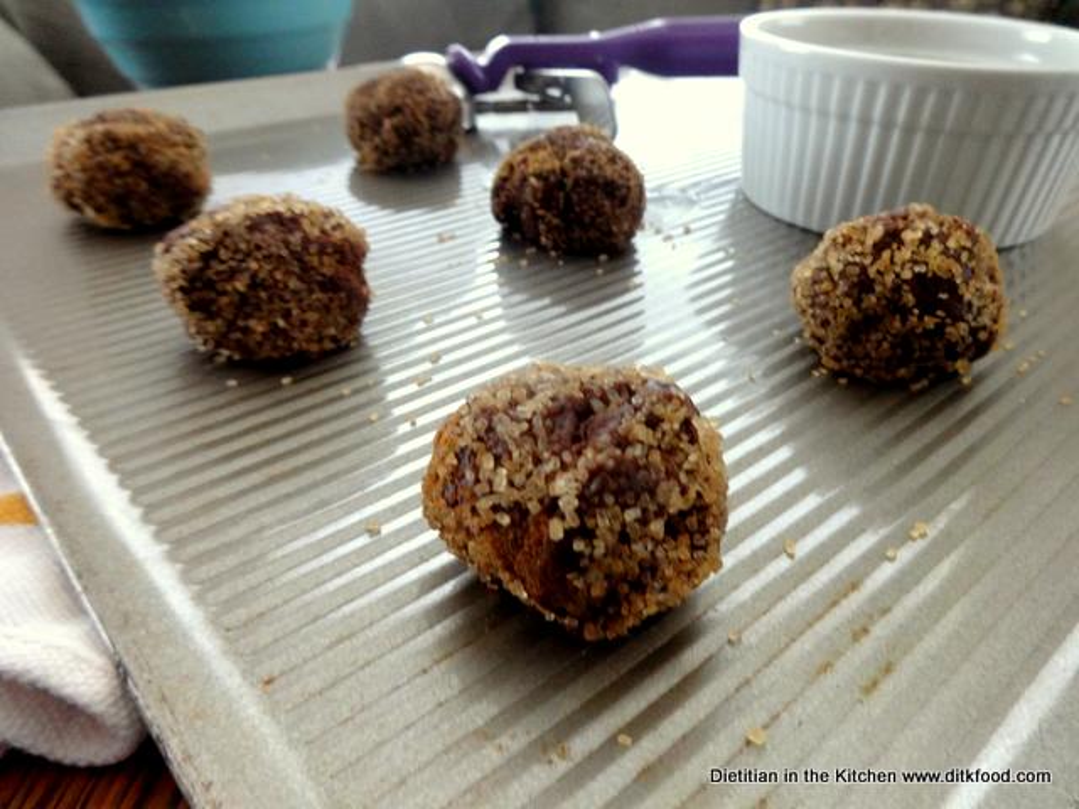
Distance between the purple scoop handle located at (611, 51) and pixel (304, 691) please 0.298 m
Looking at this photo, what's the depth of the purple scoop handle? 0.445 m
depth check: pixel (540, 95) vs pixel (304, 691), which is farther pixel (540, 95)
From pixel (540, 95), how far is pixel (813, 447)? 0.227 m
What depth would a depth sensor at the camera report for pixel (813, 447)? 0.270 m
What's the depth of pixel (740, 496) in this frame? 0.255 m
